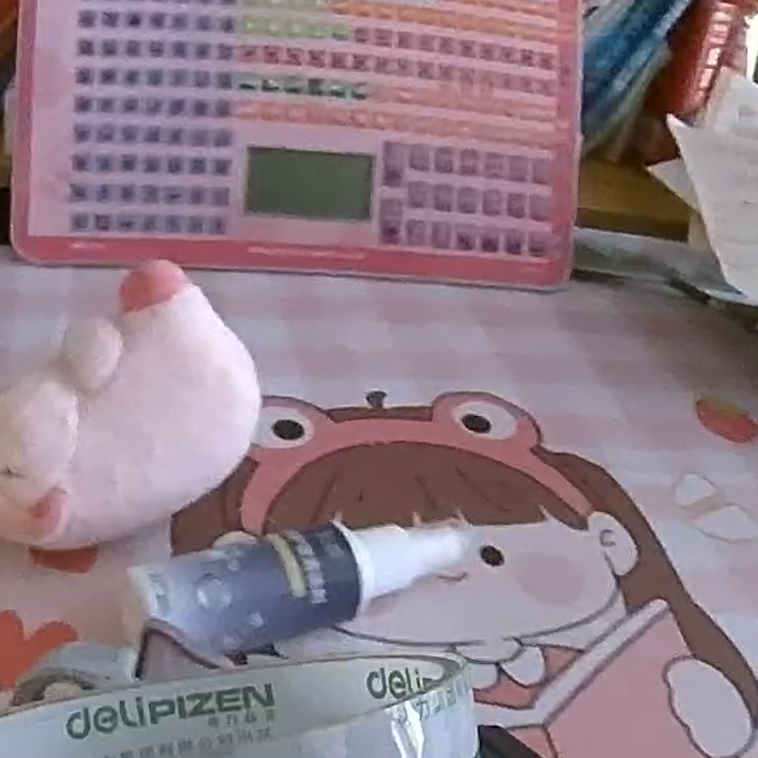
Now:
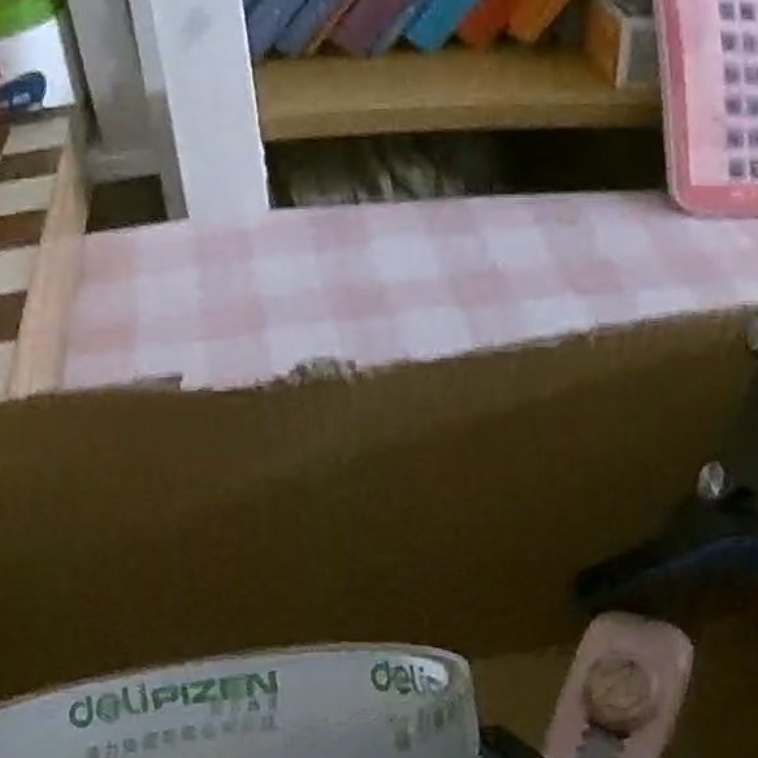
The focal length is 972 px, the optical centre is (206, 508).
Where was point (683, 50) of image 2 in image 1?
[32, 113]
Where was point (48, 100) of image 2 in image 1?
out of view
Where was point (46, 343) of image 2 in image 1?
out of view
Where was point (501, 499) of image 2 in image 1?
out of view
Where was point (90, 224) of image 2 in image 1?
out of view
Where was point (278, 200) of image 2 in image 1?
out of view
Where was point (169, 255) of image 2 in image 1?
out of view
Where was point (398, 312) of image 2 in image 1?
out of view
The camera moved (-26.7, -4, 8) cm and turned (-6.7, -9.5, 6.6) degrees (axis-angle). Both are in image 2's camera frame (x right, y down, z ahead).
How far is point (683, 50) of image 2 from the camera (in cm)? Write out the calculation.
Match in image 1: (32, 113)
Lens distortion: too large to triangulate
Depth ≈ 38.3 cm
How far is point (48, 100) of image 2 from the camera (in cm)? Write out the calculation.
Match in image 1: out of view, so can't triangulate
Depth ≈ 47.9 cm
